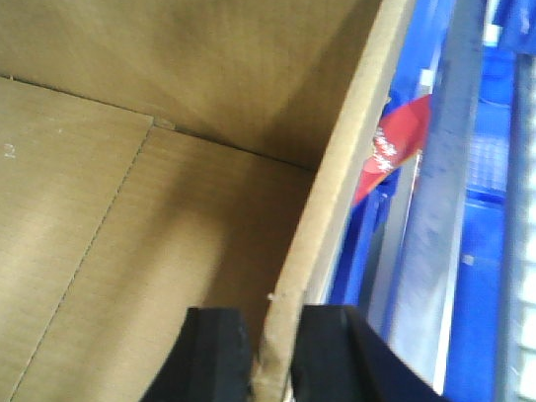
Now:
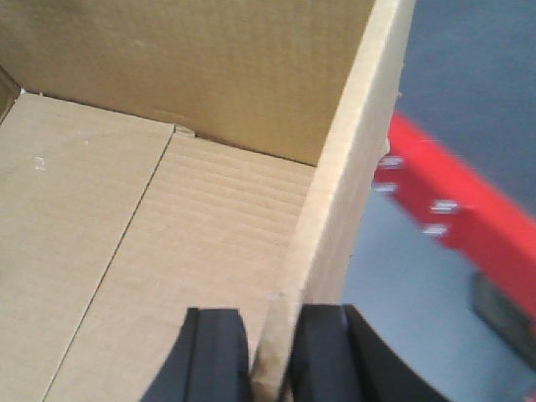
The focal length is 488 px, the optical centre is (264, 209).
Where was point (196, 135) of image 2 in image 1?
[176, 128]
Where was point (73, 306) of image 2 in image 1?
[43, 305]
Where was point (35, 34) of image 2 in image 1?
[6, 14]
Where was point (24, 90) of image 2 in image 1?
out of view
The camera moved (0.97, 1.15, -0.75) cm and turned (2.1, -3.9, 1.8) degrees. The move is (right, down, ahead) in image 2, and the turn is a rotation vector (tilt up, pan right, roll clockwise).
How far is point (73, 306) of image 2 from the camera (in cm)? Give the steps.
Same point in image 1: (43, 305)
Lens distortion: small
Corrected for the turn = (43, 305) rotated by (-2.1, 3.9, -1.8) degrees = (84, 327)
Shift in y = 327 - 306 = 21 px
Pixels from centre = 327 - 209 = 118 px
Depth = (focal length * move down - pixels from centre * move ahead) / shift = (488 * 1.15 - 118 * (-0.75)) / 21 = (561.2 - (-88.5)) / 21 = 649.7 / 21 = 30.9 cm
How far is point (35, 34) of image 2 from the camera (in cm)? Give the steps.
Same point in image 1: (6, 14)
Lens distortion: small
Corrected for the turn = (6, 14) rotated by (-2.1, 3.9, -1.8) degrees = (45, 48)
Shift in y = 48 - 34 = 14 px
Pixels from centre = 48 - 209 = -161 px
Depth = (focal length * move down - pixels from centre * move ahead) / shift = (488 * 1.15 - (-161) * (-0.75)) / 14 = (561.2 - 120.75) / 14 = 440.45 / 14 = 31.5 cm
